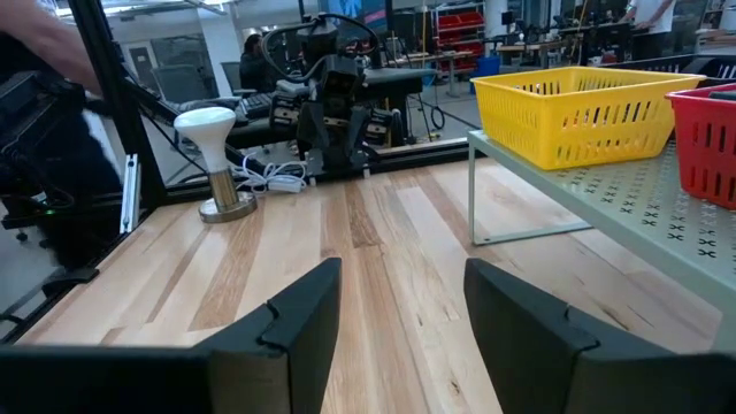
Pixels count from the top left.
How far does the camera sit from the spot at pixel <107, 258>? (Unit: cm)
Maybe 54.6 cm.
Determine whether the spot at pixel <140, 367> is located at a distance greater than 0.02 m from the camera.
yes
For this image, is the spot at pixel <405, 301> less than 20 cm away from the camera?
no
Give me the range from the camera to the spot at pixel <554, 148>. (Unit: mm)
Around 267 mm.
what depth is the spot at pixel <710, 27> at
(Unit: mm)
I'd estimate 3316 mm.
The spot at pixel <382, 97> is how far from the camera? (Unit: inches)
That's 47.1 in.
